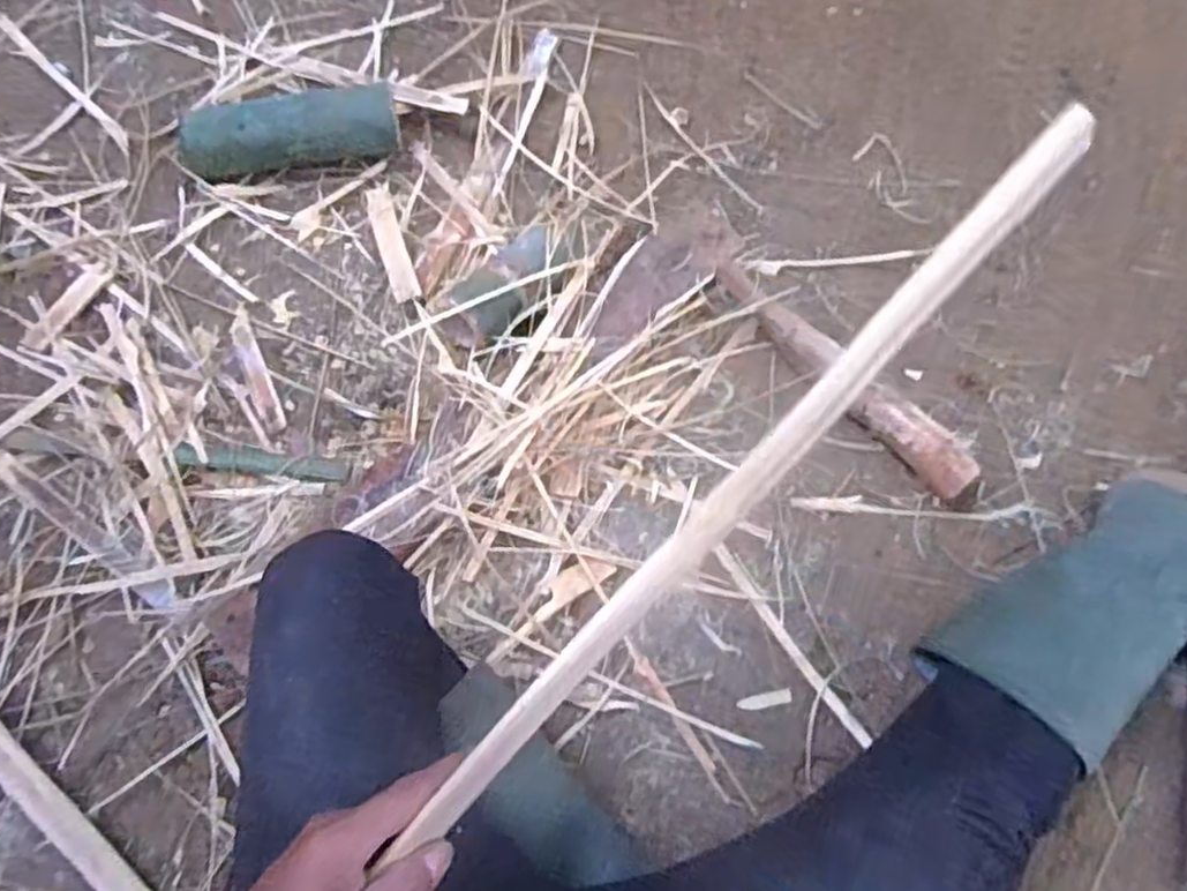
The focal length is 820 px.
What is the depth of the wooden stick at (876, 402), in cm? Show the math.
Edges: (722, 262), (972, 492)
Real size ≈ 37.5 cm
Apparent size = √((972 − 722)² + (492 − 262)²) = 340 px
Depth = focal length × real size ÷ apparent size = 820 × 37.5 ÷ 340 = 90.4 cm
